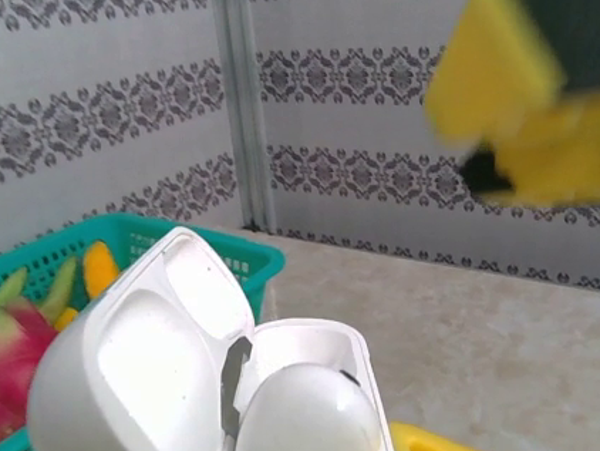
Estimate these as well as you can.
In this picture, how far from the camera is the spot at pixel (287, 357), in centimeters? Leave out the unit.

9.1

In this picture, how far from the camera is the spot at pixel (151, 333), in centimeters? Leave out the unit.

6.4

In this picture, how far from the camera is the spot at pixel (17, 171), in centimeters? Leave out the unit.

55.7

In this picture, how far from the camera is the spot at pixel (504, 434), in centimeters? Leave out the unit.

40.7

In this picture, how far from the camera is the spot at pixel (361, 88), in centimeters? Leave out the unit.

72.5

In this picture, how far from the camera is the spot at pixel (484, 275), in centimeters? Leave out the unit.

62.7

